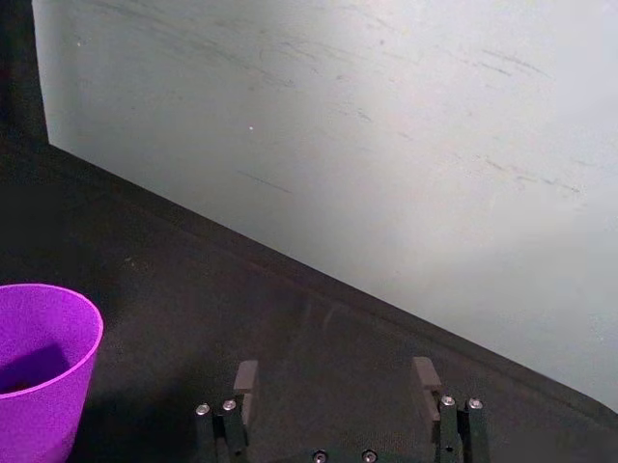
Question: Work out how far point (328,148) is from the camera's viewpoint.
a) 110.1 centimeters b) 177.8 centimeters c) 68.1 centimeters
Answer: c

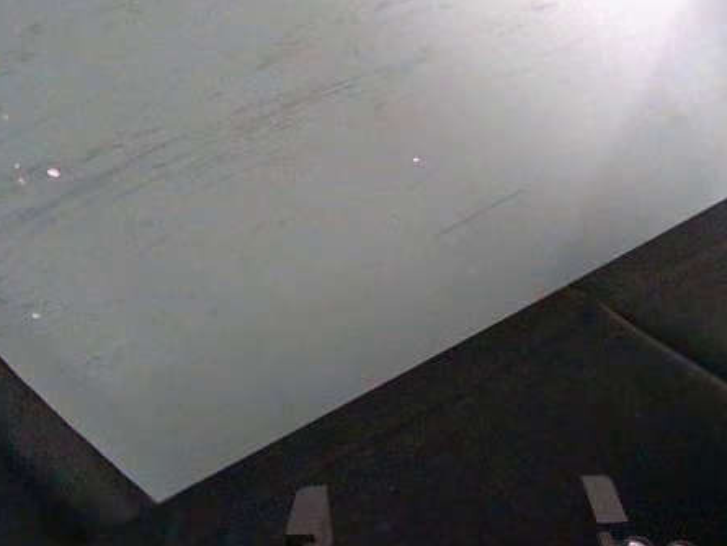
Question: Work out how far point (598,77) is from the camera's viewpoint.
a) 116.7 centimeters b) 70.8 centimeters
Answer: b

